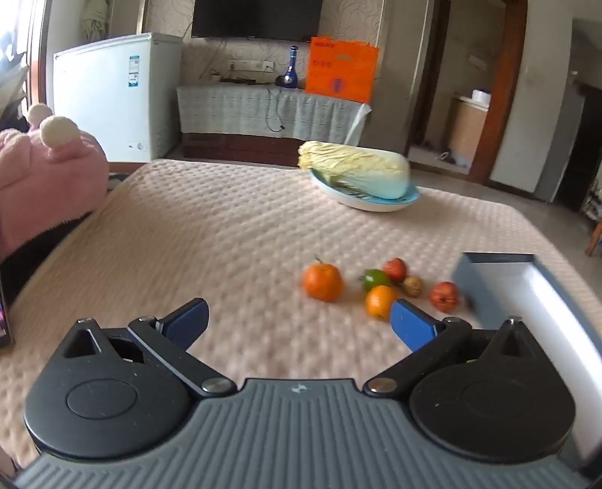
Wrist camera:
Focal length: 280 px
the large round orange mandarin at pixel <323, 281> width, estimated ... 1.6 inches
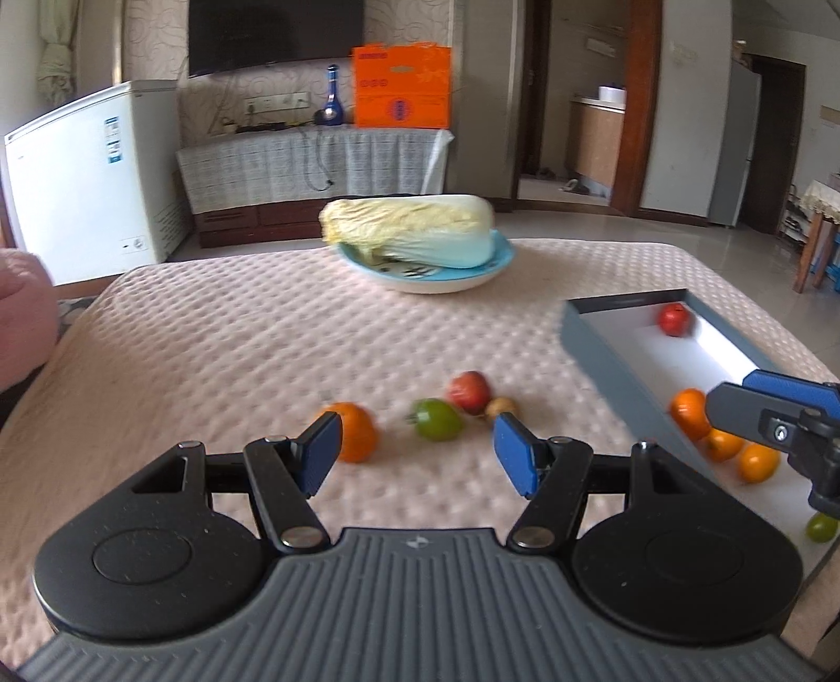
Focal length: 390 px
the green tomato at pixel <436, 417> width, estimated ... 1.1 inches
